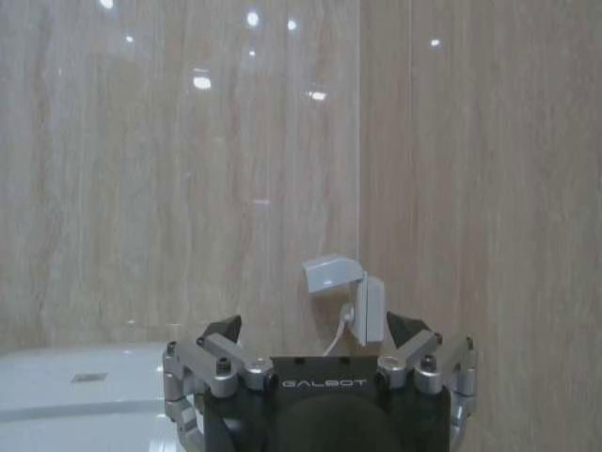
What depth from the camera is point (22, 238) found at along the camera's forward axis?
1.964ft

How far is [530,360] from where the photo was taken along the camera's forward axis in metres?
0.286

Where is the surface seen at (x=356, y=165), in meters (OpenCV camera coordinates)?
(0.121, -0.115, 0.718)

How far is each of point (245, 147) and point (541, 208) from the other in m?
0.555

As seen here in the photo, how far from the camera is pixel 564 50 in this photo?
0.862 feet

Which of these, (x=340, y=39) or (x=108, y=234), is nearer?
(x=108, y=234)

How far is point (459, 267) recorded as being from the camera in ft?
1.283

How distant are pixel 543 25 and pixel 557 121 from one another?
7.4cm

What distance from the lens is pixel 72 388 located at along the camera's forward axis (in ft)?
1.147

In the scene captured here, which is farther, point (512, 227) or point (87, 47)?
point (87, 47)

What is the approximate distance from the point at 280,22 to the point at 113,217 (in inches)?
19.74

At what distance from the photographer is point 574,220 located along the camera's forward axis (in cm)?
25.0

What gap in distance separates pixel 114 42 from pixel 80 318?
17.62 inches

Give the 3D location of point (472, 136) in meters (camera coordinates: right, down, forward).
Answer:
(0.206, -0.087, 0.375)

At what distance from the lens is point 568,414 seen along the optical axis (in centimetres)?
25.0

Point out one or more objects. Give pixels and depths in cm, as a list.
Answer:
- tank [85,400]: 33.0 cm

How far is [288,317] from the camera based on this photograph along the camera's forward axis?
0.664m

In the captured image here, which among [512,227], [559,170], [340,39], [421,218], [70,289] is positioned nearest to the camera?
[559,170]
